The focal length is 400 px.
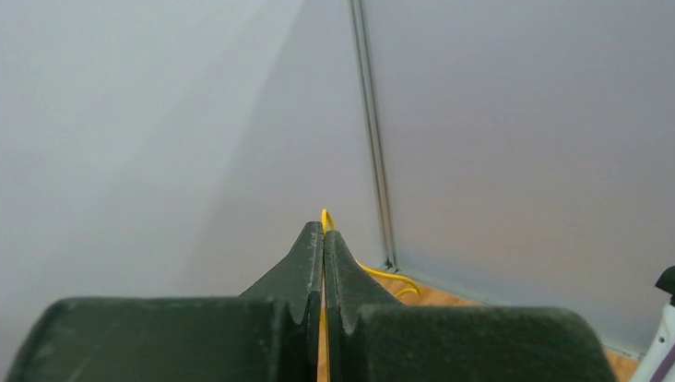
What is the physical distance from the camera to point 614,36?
67.3 cm

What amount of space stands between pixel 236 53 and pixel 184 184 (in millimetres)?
269

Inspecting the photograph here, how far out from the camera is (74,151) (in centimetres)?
58.9

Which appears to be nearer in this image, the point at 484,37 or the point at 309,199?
the point at 484,37

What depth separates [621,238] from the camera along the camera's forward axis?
791mm

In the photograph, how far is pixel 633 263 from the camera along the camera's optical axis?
0.79m

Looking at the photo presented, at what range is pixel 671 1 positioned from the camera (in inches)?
24.07

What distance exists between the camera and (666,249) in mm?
748

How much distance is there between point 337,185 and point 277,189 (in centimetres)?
19.7

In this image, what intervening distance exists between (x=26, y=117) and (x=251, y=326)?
2.202 feet

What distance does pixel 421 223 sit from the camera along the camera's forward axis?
1121 mm

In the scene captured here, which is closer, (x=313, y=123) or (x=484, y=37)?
(x=484, y=37)

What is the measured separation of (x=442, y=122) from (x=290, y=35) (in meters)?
0.41

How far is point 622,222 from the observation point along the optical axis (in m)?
0.78

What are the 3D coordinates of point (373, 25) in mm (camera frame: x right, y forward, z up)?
(89, 971, 405)

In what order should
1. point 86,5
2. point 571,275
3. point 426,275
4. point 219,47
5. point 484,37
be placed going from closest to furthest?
point 86,5, point 219,47, point 484,37, point 571,275, point 426,275

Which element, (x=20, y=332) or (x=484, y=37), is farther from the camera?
(x=484, y=37)

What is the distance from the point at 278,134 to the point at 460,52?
431 mm

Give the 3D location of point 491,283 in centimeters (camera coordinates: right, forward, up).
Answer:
(40.0, 104.3, -24.0)

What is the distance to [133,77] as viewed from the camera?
0.63 meters

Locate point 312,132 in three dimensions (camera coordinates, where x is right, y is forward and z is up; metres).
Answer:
(-0.061, 0.945, 0.139)

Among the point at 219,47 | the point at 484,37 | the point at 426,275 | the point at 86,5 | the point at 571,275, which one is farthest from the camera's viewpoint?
the point at 426,275

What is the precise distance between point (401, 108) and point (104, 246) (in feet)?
2.38
